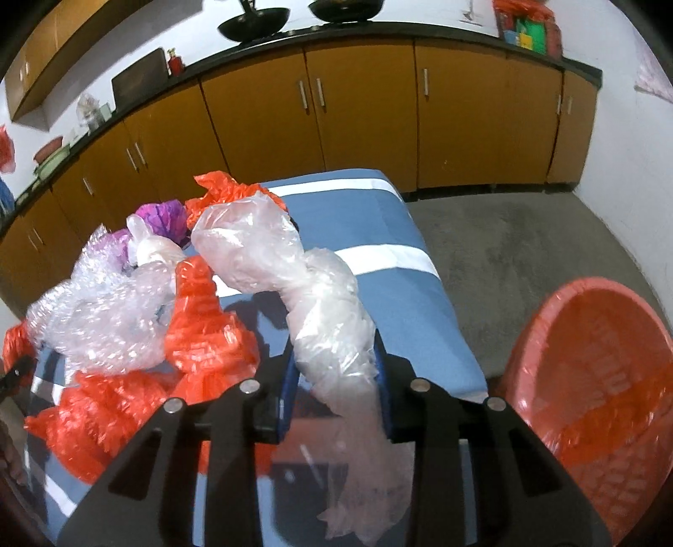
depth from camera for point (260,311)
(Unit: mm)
193
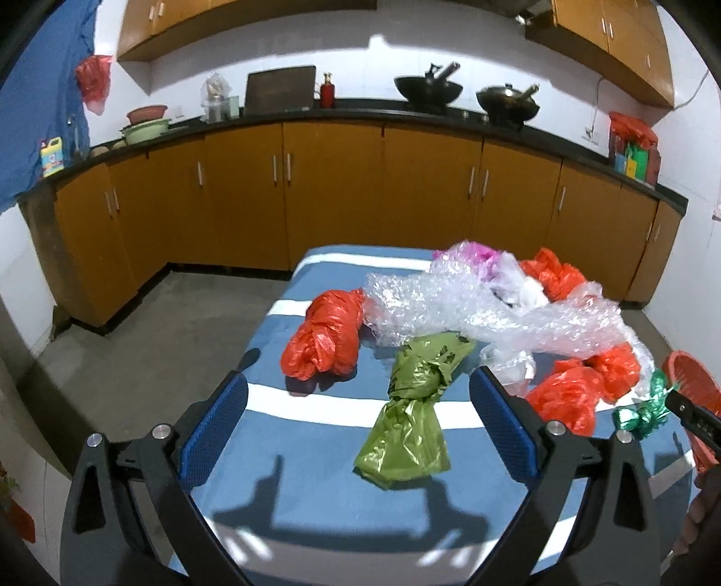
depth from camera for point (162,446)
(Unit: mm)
56
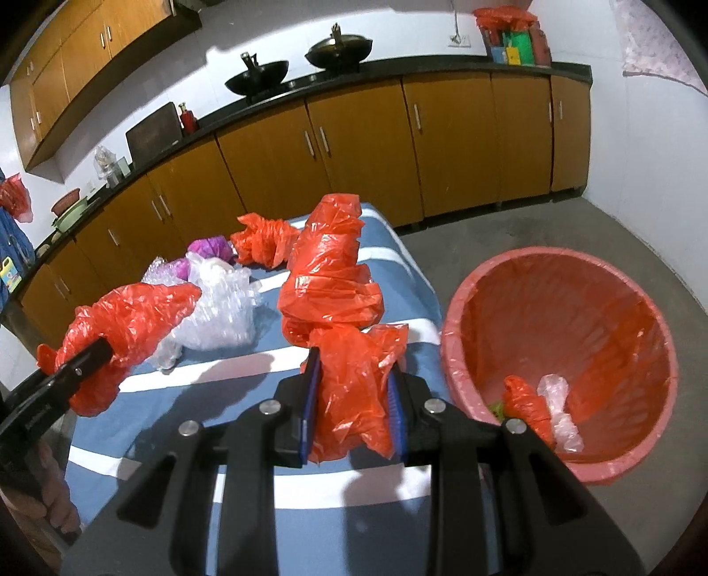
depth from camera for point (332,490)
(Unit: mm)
152
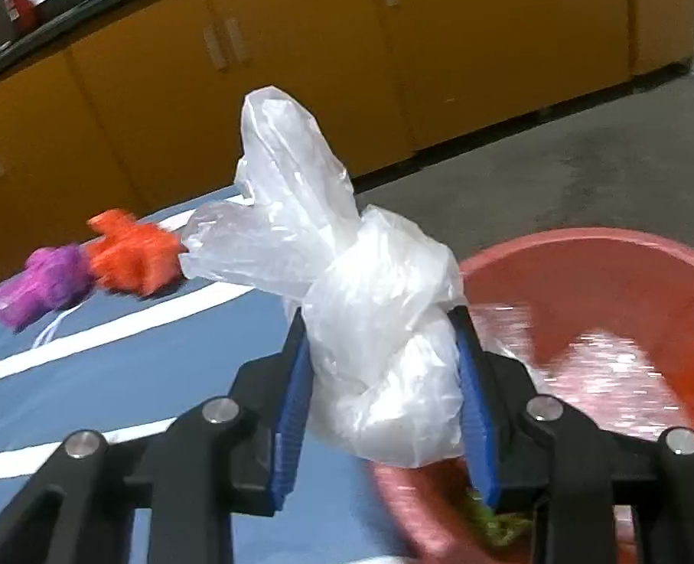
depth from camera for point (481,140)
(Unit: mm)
1346
